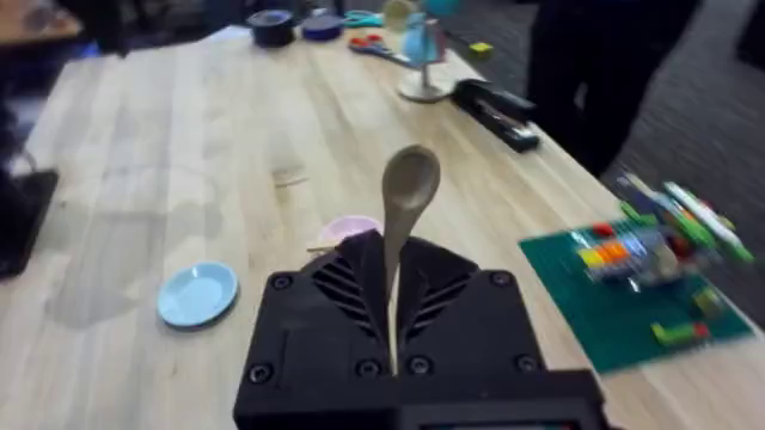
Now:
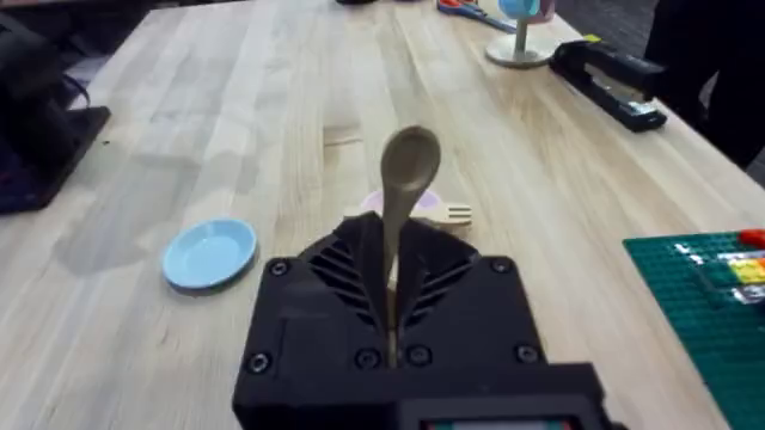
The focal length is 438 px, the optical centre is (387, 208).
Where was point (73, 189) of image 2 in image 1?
[44, 252]
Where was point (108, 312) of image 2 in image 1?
[116, 357]
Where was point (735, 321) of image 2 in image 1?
[594, 292]
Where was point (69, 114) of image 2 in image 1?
[18, 181]
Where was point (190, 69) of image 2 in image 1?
[128, 123]
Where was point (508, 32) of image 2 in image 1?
[412, 68]
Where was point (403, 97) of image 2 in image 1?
[335, 137]
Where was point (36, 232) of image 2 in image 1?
[20, 298]
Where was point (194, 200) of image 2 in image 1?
[168, 249]
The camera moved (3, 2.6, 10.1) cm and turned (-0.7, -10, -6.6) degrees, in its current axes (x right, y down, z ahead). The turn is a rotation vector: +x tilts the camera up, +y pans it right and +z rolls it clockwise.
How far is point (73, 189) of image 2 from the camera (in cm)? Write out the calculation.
Same point in image 1: (44, 252)
Lens distortion: small
Without the rotation = (44, 252) rotated by (0.7, 10, 6.6) degrees = (151, 211)
Disparity in x = 151 - 73 = 78 px
Pixels from centre = 151 - 387 = -236 px
Depth = (focal length × move right - pixels from centre × move ahead) / disparity = (438 × 3 - (-236) × 10.1) / 78 = (1314 - (-2383.6)) / 78 = 3697.6 / 78 = 47.4 cm
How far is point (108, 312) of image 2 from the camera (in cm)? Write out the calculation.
Same point in image 1: (116, 357)
Lens distortion: small
Without the rotation = (116, 357) rotated by (0.7, 10, 6.6) degrees = (200, 313)
Disparity in x = 200 - 108 = 92 px
Pixels from centre = 200 - 387 = -187 px
Depth = (focal length × move right - pixels from centre × move ahead) / disparity = (438 × 3 - (-187) × 10.1) / 92 = (1314 - (-1888.7)) / 92 = 3202.7 / 92 = 34.8 cm
